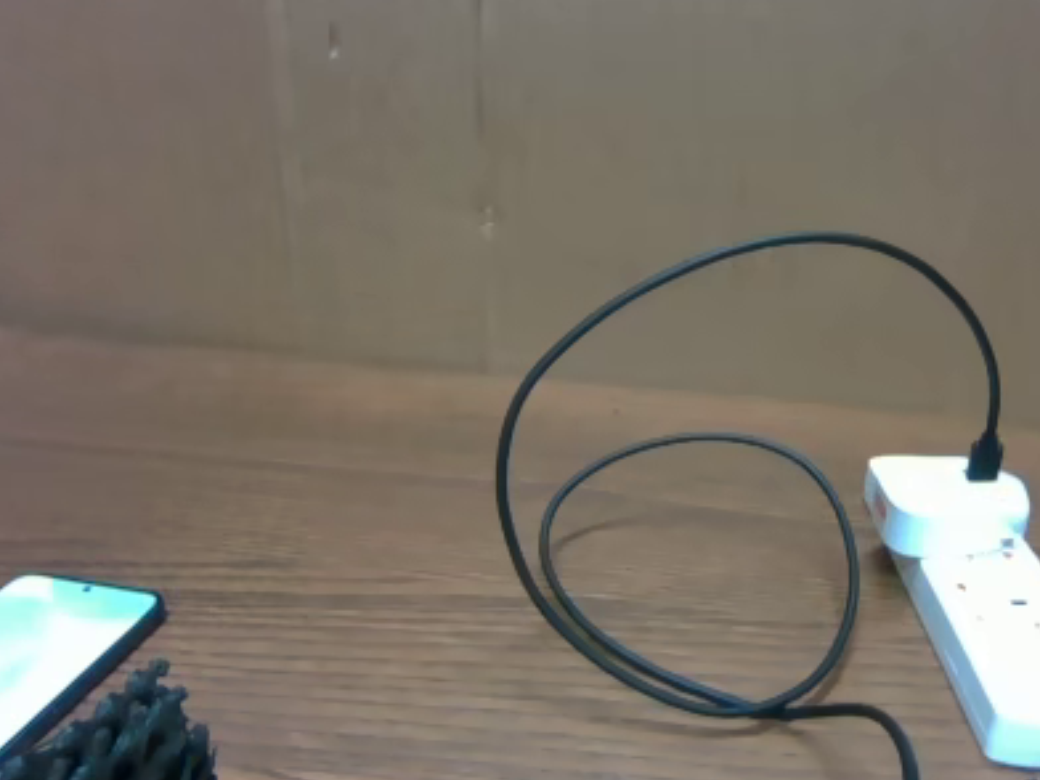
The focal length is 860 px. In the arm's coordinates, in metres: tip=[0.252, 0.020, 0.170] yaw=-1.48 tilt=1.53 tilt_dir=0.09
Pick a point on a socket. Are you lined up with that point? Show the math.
Socket: pixel (1006, 600)
Spot straight below the gripper: below the image
Error right in the image ≈ 0.169 m
Error up in the image ≈ 0.238 m
Image right, in the arm's axes = (cos(yaw), sin(yaw)) = (cos(-1.48), sin(-1.48)) = (0.091, -0.996)
Image up, in the arm's axes = (-sin(yaw), cos(yaw)) = (0.996, 0.091)
Move = error right × image right + error up × image up = 0.169 × (0.091, -0.996) + 0.238 × (0.996, 0.091) = (0.252, -0.147) m
New position = tip + move = (0.252, 0.020) + (0.252, -0.147) = (0.504, -0.127) m
Length of the move = √(0.252² + (-0.147)²) = 0.292 m
Lined up (within 0.02 m)? 0.292 ≥ 0.02, so no
